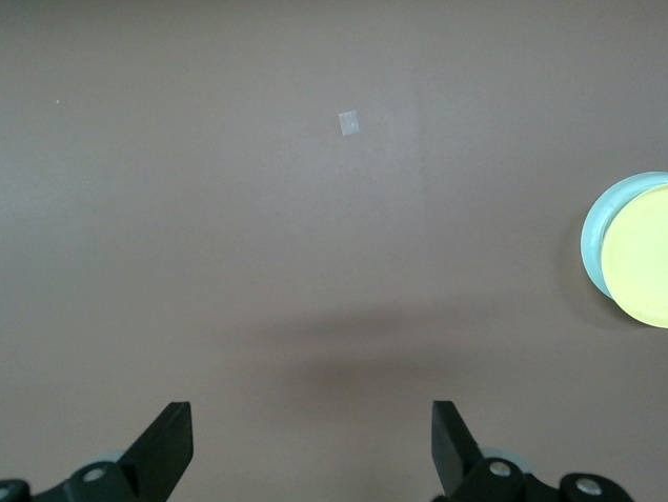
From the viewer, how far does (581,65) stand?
20.23 inches

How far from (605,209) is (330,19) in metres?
0.432

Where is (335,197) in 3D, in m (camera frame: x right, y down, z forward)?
(0.001, -0.073, 0.556)

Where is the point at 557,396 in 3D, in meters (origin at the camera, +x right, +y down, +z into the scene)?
(0.311, 0.203, 0.560)

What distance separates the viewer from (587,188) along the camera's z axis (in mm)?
530

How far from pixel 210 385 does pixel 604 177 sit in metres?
0.616

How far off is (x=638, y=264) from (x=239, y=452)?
0.606 meters

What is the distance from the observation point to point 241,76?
550 millimetres

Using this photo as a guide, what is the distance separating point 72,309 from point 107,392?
13.5 centimetres

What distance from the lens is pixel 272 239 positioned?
22.40 inches

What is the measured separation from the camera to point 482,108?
0.529 metres

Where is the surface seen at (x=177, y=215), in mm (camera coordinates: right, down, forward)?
(-222, -51, 577)

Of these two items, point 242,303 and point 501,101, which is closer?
point 501,101

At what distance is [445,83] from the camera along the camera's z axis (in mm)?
529

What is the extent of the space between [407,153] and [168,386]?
0.483 metres

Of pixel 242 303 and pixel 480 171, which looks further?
pixel 242 303

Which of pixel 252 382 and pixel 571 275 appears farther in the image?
pixel 252 382

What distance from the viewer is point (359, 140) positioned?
54.5cm

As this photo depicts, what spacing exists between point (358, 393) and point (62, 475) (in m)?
0.488

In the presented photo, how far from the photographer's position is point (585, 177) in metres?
0.528

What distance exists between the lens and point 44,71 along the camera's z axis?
1.873 ft
